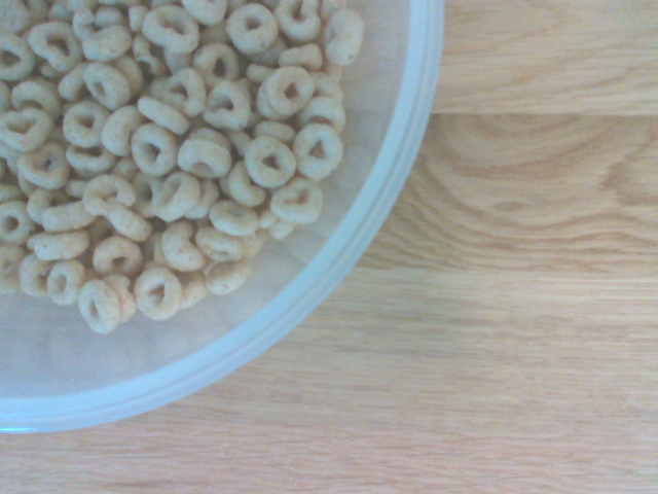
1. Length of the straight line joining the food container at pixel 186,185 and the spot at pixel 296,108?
3.4 centimetres
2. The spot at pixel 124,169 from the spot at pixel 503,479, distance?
14.2 centimetres
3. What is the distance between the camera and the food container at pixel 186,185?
15.6 centimetres
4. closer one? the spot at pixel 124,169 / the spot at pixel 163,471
The spot at pixel 124,169
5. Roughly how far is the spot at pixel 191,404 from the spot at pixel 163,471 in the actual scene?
2.2 centimetres
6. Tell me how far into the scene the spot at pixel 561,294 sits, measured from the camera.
19.3 centimetres
